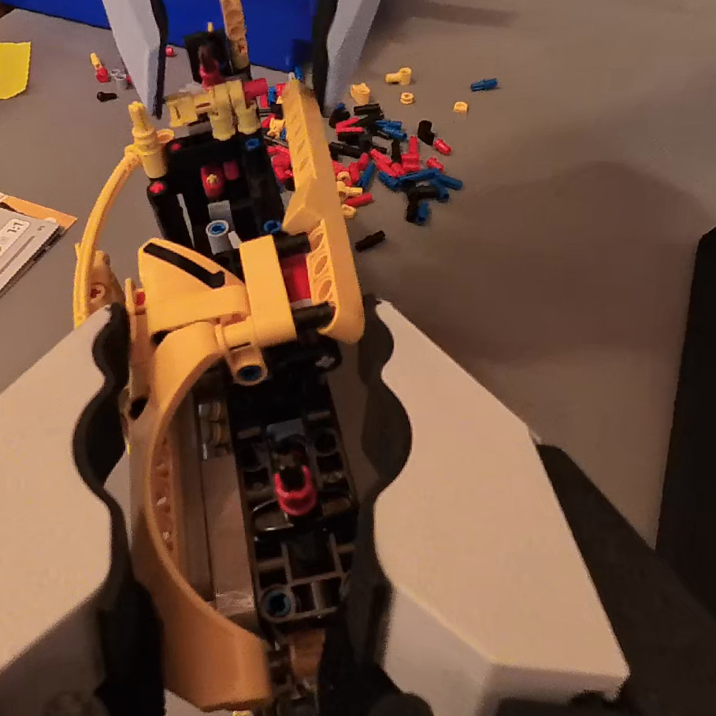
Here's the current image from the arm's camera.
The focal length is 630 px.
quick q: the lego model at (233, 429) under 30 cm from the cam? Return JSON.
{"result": true}

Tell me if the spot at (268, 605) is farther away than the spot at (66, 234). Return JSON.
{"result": false}

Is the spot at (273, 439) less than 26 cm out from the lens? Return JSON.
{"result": true}

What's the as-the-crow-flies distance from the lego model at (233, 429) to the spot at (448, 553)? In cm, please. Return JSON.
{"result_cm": 7.2}

